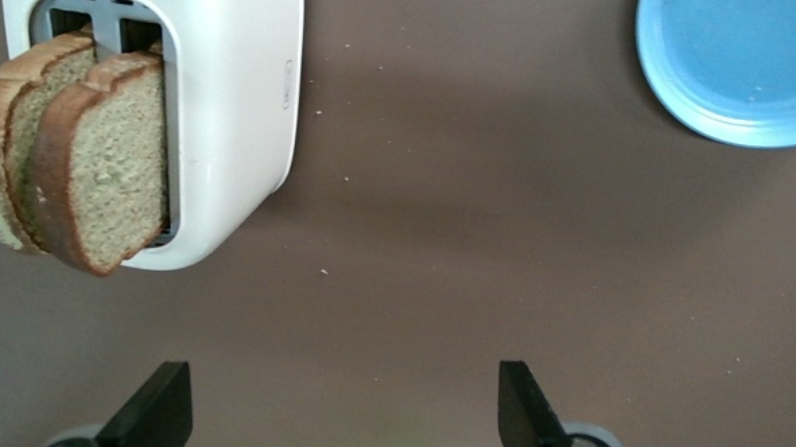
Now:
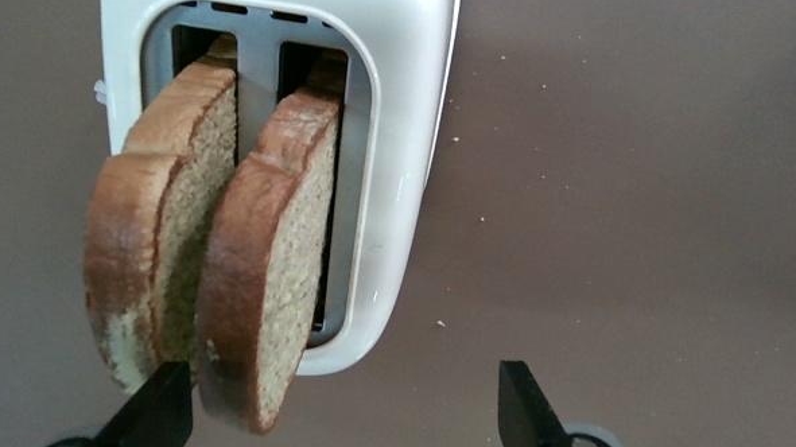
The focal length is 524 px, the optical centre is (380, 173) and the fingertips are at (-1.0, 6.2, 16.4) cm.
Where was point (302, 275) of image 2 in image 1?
[129, 172]
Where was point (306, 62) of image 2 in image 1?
[150, 38]
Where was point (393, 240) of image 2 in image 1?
[208, 157]
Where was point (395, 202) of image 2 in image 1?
[204, 130]
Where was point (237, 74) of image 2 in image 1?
[94, 41]
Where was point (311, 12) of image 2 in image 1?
out of view
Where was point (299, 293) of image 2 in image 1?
[129, 186]
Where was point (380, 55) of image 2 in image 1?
[178, 23]
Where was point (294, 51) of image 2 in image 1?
[139, 29]
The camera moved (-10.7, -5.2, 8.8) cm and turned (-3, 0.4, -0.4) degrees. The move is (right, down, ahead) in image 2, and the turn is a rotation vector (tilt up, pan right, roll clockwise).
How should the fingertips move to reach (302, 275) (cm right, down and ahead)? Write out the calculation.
In image 1: (129, 172)
Lens distortion: small
With the camera's turn undone = (129, 172) rotated by (3, -0.4, 0.4) degrees = (124, 143)
Shift in x = 124 - 302 = -178 px
Pixels from centre = 124 - 380 = -256 px
Depth = (focal length * move right - pixels from centre * move ahead) / shift = (524 * (-10.7) - (-256) * 8.8) / (-178) = (-5606.8 - (-2252.8)) / (-178) = -3354 / (-178) = 18.8 cm
Right of the camera = (x - centre x) * depth / focal length = (302 - 380) * 18.8 / 524 = -2.8 cm
Down from the camera = (y - centre y) * depth / focal length = (275 - 173) * 18.8 / 524 = 3.7 cm
From the fingertips = (right, down, depth) - fingertips = (-2.8, 3.7, 18.8) - (-1.0, 6.2, 16.4) = (-1.8, -2.5, 2.4) cm
Would closing now pinch that exact spot? no
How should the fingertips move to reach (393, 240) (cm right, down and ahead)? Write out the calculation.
In image 1: (208, 157)
Lens distortion: small
With the camera's turn undone = (208, 157) rotated by (3, -0.4, 0.4) degrees = (204, 128)
Shift in x = 204 - 393 = -189 px
Pixels from centre = 204 - 380 = -176 px
Depth = (focal length * move right - pixels from centre * move ahead) / shift = (524 * (-10.7) - (-176) * 8.8) / (-189) = (-5606.8 - (-1548.8)) / (-189) = -4058 / (-189) = 21.5 cm
Right of the camera = (x - centre x) * depth / focal length = (393 - 380) * 21.5 / 524 = 0.5 cm
Down from the camera = (y - centre y) * depth / focal length = (240 - 173) * 21.5 / 524 = 2.7 cm
From the fingertips = (right, down, depth) - fingertips = (0.5, 2.7, 21.5) - (-1.0, 6.2, 16.4) = (1.5, -3.5, 5.1) cm
Would closing now pinch that exact spot? no
